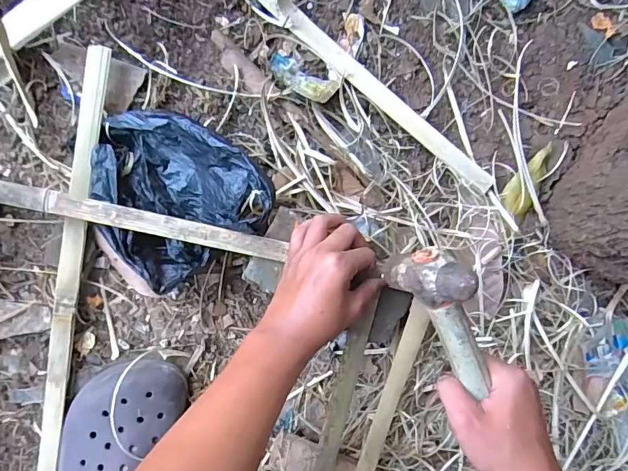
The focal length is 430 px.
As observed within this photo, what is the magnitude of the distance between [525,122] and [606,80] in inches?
4.17

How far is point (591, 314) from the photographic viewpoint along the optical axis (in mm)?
525

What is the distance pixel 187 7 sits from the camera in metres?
0.515

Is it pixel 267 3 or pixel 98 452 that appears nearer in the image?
pixel 98 452

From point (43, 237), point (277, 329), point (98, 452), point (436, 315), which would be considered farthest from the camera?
point (43, 237)

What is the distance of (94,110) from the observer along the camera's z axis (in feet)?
1.525

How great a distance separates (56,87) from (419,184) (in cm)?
41.8

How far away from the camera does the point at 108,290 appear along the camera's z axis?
490 mm

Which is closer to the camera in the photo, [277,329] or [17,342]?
[277,329]

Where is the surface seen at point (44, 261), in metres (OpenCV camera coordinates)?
(-0.291, 0.030, 0.483)

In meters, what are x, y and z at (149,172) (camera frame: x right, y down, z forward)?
(-0.174, -0.065, 0.476)

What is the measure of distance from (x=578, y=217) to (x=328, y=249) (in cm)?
29.6

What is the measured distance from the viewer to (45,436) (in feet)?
1.546

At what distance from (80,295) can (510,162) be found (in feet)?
1.700

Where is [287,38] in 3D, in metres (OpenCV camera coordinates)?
(-0.028, -0.220, 0.509)

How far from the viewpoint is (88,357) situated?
1.594 ft

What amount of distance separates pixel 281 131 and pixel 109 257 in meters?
0.236

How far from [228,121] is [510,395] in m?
0.400

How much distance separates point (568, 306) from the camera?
0.519 m

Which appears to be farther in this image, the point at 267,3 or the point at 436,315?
the point at 267,3

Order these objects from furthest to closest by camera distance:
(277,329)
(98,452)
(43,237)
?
(43,237), (98,452), (277,329)

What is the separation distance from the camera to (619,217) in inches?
16.26

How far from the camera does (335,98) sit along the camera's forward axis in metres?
0.518
